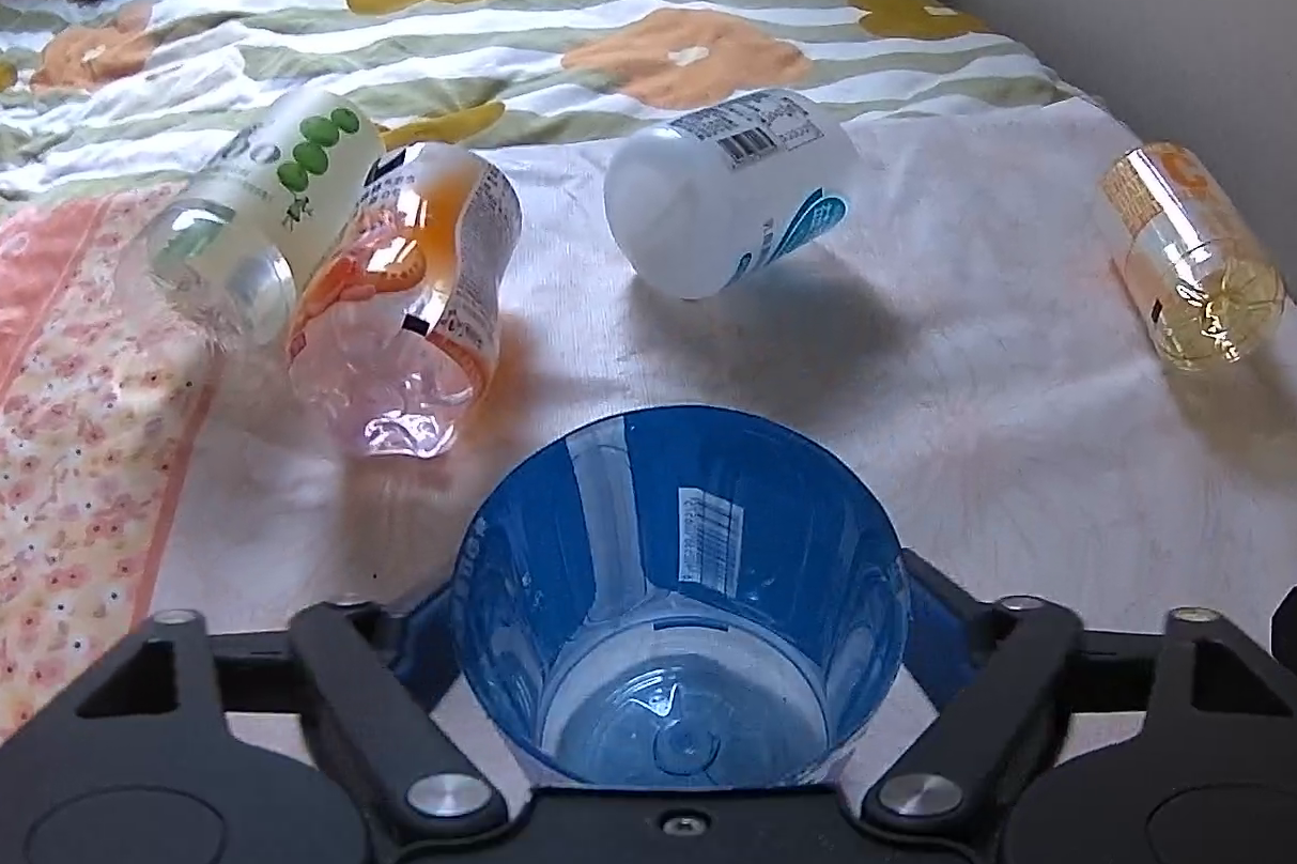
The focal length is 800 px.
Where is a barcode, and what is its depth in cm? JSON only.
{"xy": [710, 522], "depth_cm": 13.1}
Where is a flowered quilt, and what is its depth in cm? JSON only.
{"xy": [484, 73], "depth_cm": 82.9}
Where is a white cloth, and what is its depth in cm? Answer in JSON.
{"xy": [959, 339], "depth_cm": 27.2}
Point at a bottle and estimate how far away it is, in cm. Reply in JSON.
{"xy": [715, 194], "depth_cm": 24.0}
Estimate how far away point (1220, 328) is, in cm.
25.2
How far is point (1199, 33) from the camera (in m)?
0.767
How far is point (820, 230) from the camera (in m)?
0.277
